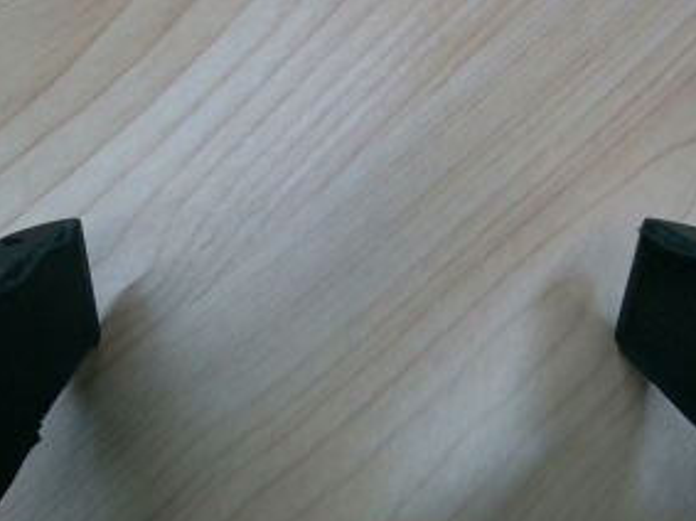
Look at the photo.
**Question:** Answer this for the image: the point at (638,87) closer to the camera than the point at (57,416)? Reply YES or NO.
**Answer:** NO

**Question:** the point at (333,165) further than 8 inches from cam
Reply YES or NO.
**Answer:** NO

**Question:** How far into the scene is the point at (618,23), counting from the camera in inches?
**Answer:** It's roughly 5 inches from the lens.

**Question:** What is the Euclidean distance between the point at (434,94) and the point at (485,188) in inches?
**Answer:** Roughly 1 inch.

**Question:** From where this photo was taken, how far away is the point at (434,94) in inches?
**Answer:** It's about 5 inches away.

